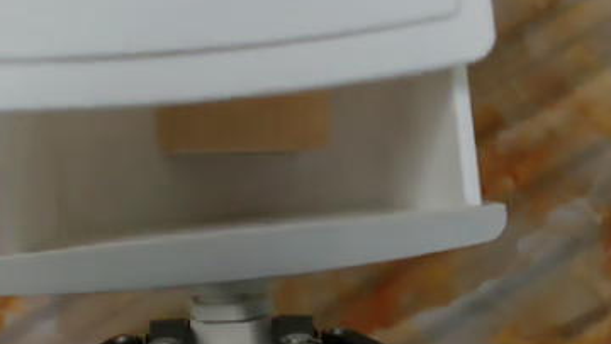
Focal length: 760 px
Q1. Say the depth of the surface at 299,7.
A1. The estimated depth of the surface at 299,7 from the camera is 22.5 centimetres.

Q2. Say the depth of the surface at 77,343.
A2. The estimated depth of the surface at 77,343 from the camera is 40.8 centimetres.

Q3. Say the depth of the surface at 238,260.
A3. The estimated depth of the surface at 238,260 from the camera is 21.6 centimetres.

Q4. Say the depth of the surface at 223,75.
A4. The estimated depth of the surface at 223,75 from the camera is 22.4 centimetres.

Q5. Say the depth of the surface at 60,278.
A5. The estimated depth of the surface at 60,278 from the camera is 21.3 centimetres.

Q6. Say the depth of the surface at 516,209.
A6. The estimated depth of the surface at 516,209 from the camera is 44.6 centimetres.

